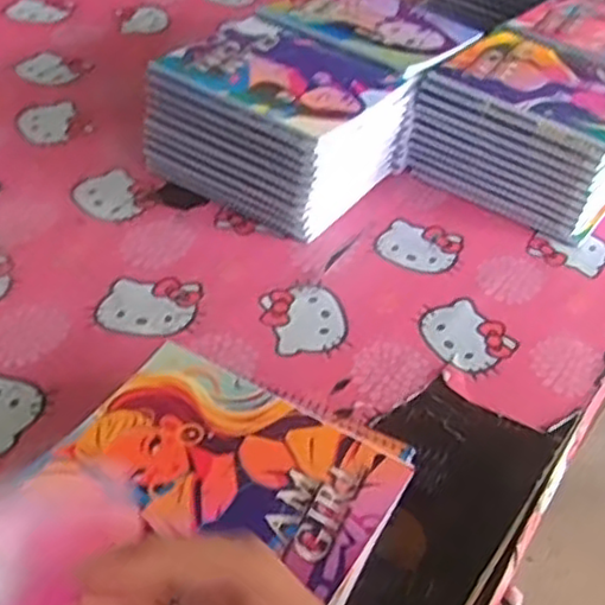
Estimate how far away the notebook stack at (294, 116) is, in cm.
77.8
